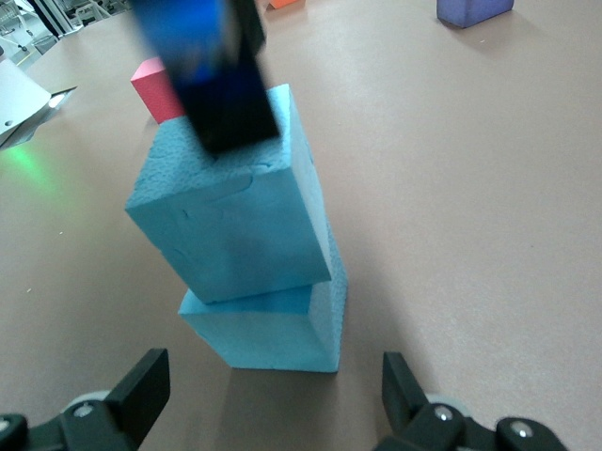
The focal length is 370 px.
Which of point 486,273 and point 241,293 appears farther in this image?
point 486,273

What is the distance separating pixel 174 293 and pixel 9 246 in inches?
8.91

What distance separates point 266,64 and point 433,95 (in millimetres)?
247

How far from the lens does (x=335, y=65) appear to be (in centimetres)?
42.5

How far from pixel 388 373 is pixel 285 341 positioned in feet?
0.16

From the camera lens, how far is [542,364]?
164mm

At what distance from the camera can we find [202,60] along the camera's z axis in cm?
9.7

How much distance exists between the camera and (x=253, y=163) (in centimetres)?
10.9

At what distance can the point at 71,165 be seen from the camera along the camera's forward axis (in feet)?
1.45

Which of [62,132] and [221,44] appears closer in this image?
[221,44]

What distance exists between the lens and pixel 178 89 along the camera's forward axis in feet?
0.33

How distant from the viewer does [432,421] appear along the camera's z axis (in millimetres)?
101

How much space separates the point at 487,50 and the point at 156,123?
38.3 centimetres

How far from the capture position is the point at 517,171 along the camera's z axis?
0.24 m

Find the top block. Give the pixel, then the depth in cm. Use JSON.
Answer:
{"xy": [230, 211], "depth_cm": 11.6}

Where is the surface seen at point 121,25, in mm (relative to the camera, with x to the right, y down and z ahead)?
(-466, -517, 925)

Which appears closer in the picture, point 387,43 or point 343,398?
point 343,398

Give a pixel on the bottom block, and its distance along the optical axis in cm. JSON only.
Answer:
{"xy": [274, 324], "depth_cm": 15.0}

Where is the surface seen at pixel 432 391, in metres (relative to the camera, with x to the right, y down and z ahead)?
(0.060, 0.077, 0.168)
